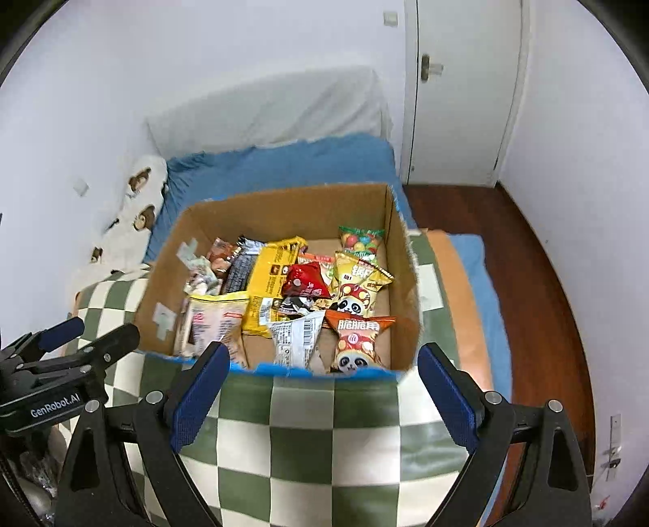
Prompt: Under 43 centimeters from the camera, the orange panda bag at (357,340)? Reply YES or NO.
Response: YES

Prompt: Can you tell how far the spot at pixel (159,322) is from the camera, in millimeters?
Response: Around 315 millimeters

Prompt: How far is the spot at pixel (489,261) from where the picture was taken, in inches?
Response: Around 54.2 inches

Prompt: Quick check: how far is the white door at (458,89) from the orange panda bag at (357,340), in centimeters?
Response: Around 182.0 centimeters

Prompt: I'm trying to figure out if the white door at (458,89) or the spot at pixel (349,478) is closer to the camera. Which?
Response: The spot at pixel (349,478)

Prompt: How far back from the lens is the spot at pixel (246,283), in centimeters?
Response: Around 36.2 centimeters

